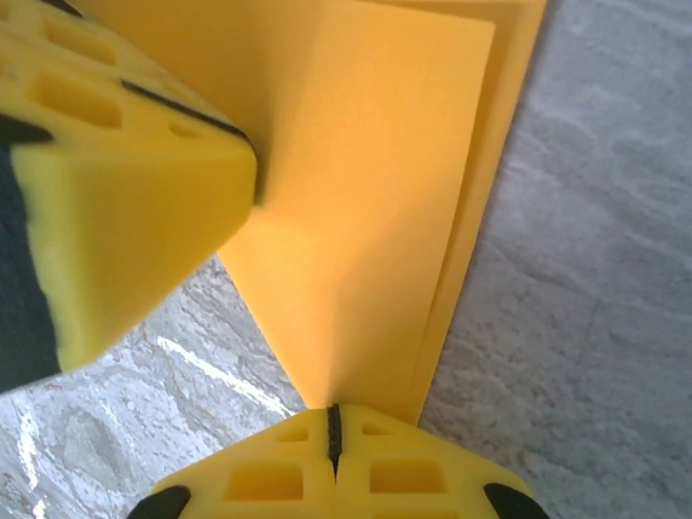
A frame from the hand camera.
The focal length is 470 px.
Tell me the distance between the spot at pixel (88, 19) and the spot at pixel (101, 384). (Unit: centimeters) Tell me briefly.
The spot at pixel (88, 19) and the spot at pixel (101, 384) are 9.5 cm apart.

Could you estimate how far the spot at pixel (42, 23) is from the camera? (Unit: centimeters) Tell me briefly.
The range from the camera to the spot at pixel (42, 23) is 6.7 cm.

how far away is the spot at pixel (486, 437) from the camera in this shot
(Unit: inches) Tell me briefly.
The camera is separated from the spot at pixel (486, 437) by 3.2 in.

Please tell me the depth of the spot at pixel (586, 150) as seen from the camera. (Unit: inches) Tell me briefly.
The depth of the spot at pixel (586, 150) is 2.4 in.

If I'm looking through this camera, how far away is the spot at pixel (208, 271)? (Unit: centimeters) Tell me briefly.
The spot at pixel (208, 271) is at a depth of 9.8 cm.

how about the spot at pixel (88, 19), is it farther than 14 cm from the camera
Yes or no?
No.

